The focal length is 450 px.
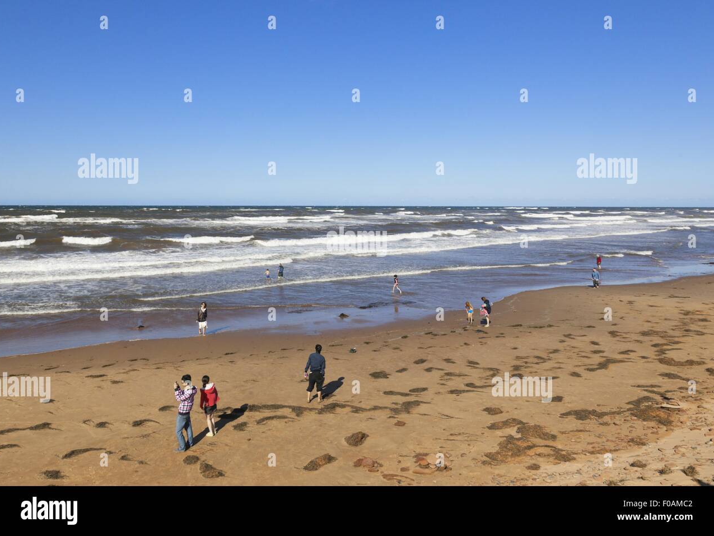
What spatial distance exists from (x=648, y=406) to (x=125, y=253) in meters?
38.7

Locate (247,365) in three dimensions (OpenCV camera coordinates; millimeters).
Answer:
(-3303, 2941, 13513)

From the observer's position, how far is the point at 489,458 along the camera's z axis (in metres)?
7.69

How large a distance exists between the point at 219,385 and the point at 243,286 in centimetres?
1492

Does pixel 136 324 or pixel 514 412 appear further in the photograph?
pixel 136 324

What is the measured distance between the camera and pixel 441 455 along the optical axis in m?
7.76

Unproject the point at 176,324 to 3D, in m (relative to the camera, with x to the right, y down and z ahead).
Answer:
(-7.41, 2.34, 18.45)

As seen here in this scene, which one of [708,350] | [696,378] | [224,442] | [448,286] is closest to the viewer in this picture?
[224,442]

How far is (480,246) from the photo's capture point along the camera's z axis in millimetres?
49259

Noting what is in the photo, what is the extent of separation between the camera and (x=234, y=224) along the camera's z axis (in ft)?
227

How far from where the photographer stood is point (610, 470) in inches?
271

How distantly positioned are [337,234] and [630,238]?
37681 millimetres

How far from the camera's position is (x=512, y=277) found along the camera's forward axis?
97.1 ft

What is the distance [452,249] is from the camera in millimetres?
45819

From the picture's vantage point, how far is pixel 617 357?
13271mm

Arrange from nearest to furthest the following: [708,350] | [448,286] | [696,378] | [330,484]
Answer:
[330,484]
[696,378]
[708,350]
[448,286]

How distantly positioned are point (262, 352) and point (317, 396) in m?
4.70

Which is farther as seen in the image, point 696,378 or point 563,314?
point 563,314

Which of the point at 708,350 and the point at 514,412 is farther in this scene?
the point at 708,350

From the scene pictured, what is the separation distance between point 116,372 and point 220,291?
1207 cm

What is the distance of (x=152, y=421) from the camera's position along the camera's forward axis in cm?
969

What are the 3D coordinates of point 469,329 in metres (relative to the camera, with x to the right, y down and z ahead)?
(4.35, 2.39, 17.36)

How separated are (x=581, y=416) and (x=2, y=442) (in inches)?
455
